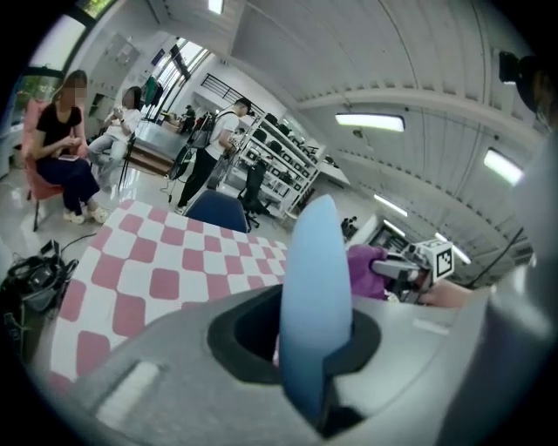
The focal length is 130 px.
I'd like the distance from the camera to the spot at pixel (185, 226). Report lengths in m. 0.44 m
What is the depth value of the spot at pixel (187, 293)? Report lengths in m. 0.27 m
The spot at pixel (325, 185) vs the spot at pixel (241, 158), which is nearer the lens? the spot at pixel (241, 158)
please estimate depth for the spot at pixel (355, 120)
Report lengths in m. 1.65 m
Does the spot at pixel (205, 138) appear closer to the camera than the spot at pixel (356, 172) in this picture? yes
